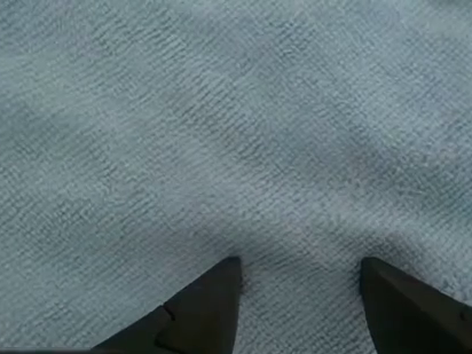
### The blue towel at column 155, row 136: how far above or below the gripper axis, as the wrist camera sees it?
up: 3.6 centimeters

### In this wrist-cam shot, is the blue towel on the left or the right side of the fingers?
left

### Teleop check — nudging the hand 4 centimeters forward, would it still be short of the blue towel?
no

